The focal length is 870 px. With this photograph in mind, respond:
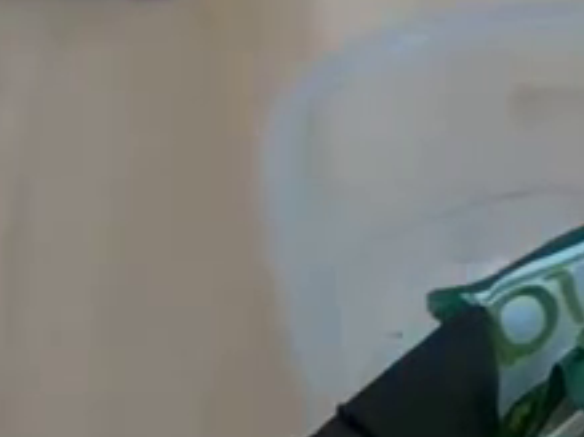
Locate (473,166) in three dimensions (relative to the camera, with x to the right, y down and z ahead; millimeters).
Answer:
(42, -12, 199)

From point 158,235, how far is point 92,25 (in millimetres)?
65

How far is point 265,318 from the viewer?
0.18m

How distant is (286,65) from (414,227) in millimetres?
56

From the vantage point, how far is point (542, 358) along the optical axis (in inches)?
3.72

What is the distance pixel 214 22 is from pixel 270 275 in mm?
75

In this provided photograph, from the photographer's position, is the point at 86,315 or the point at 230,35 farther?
the point at 230,35

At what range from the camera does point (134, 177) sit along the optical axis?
203mm

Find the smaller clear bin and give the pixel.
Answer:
(433, 134)

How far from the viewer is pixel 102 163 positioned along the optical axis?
0.673 ft

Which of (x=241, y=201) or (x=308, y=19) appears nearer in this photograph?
(x=241, y=201)

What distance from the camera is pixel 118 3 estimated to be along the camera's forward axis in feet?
0.76

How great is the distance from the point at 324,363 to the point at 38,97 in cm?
9.4

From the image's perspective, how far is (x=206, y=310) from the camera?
0.18m

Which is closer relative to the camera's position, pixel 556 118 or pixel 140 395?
pixel 140 395

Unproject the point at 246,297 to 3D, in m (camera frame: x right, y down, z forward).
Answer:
(-0.008, 0.016, 0.185)

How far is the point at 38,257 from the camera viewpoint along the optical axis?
19.3 cm

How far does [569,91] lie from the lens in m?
0.21
